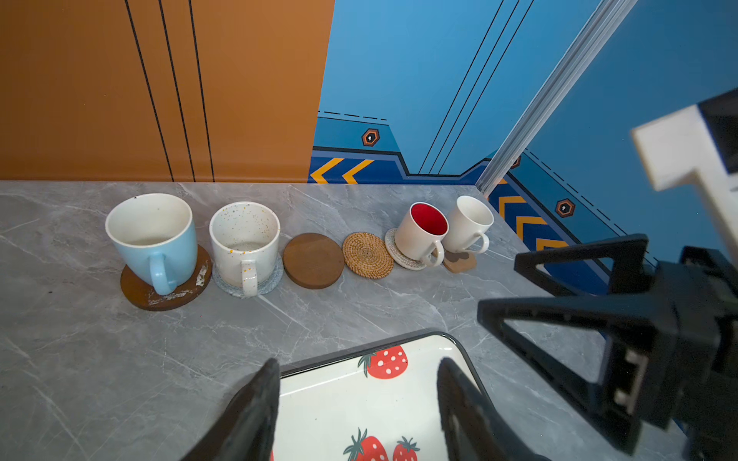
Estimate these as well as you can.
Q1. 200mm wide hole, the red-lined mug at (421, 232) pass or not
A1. yes

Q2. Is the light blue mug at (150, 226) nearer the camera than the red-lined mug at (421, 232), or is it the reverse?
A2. The nearer one is the light blue mug.

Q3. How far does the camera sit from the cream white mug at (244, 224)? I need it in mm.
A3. Close to 406mm.

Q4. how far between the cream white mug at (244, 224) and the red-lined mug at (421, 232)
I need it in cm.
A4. 30.3cm or so.

